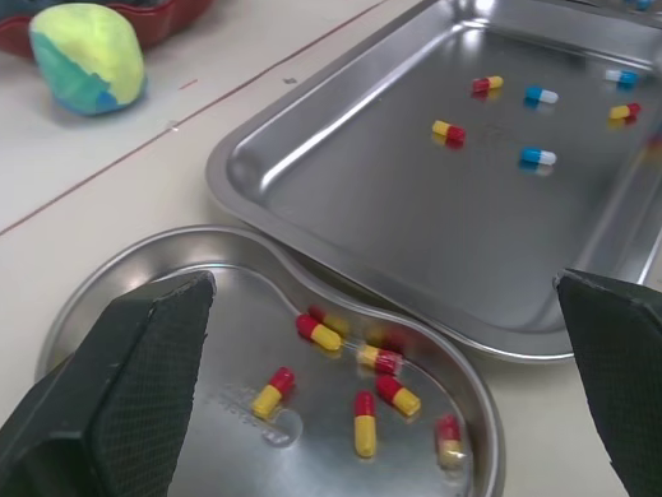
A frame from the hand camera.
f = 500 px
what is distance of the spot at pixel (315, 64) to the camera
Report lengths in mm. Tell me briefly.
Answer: The z-distance from the camera to the spot at pixel (315, 64) is 371 millimetres.
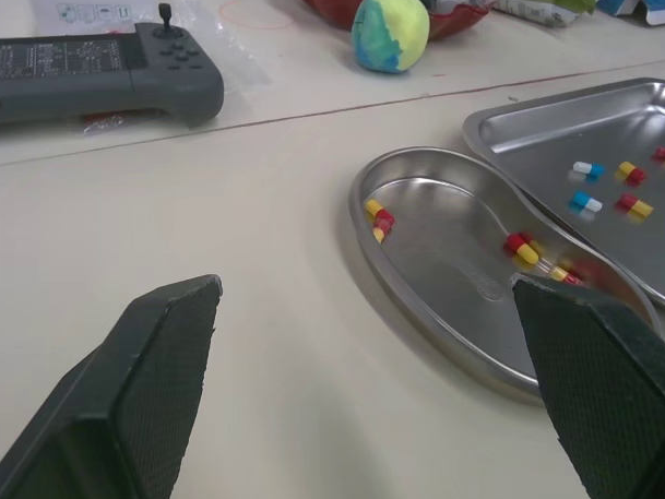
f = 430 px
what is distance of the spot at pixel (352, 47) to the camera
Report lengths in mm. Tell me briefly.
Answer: The z-distance from the camera to the spot at pixel (352, 47) is 433 millimetres.
